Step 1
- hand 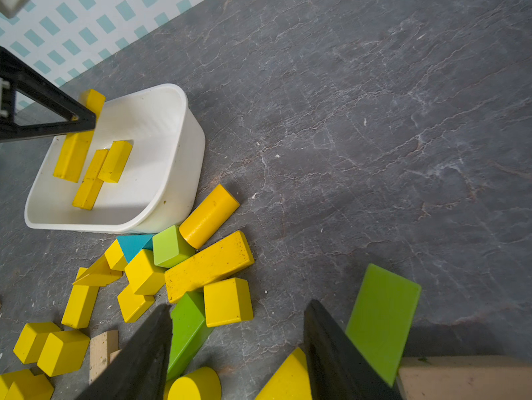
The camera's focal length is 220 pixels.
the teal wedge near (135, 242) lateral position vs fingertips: Left: 11 centimeters.
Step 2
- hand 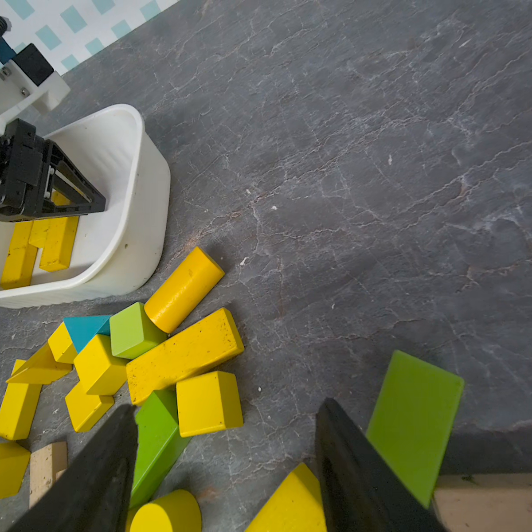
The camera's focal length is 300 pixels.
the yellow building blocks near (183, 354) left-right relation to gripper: Left.
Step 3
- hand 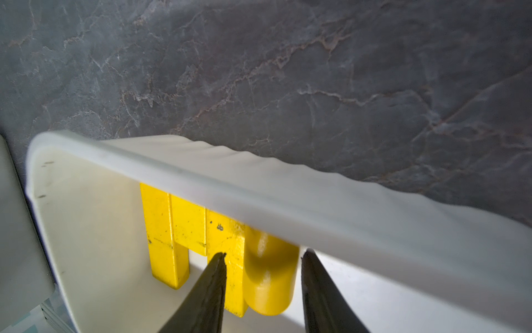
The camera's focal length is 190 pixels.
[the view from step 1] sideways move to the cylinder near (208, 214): Left: 3 centimeters.
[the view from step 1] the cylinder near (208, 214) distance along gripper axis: 13 centimeters.
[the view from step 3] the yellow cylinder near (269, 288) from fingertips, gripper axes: Right: 0 centimeters, down: 0 centimeters and back: 1 centimeter.
